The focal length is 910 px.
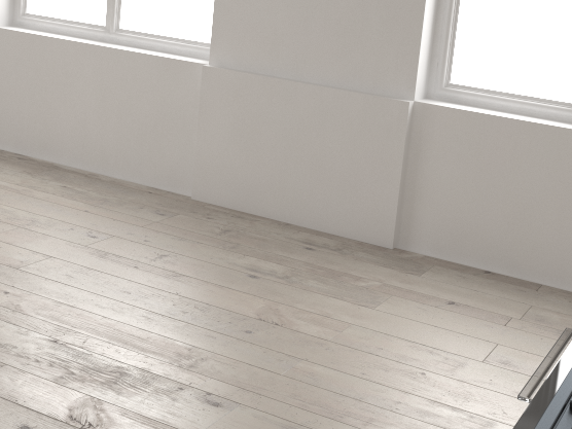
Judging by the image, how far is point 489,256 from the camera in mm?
4825

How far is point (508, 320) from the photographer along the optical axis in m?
4.18

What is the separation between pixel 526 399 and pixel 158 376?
205cm

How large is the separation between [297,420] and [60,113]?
359cm

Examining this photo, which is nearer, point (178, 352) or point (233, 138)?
point (178, 352)

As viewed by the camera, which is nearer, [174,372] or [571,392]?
[571,392]

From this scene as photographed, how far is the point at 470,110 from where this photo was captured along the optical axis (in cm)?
472

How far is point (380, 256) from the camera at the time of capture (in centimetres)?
490

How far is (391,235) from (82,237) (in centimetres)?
162

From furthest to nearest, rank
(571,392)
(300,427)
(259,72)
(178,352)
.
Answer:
(259,72)
(178,352)
(300,427)
(571,392)

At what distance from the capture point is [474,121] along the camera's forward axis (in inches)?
185

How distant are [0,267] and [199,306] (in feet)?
3.14

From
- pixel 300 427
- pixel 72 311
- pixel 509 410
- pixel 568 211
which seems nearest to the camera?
pixel 300 427

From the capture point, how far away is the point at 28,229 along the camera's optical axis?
4862 millimetres

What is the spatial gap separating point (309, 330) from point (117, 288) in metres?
0.90

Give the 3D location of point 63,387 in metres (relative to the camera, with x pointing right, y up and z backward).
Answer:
(-0.75, -0.58, -3.31)

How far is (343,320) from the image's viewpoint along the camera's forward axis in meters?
4.04

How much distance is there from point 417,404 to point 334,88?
2165 mm

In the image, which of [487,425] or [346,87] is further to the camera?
[346,87]

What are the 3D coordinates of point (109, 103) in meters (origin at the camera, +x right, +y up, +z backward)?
(-1.13, 0.72, -5.92)

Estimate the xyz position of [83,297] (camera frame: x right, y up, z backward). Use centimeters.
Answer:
(-85, -34, -407)

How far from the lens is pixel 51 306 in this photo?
3960 millimetres

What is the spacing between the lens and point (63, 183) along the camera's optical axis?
5.75 metres
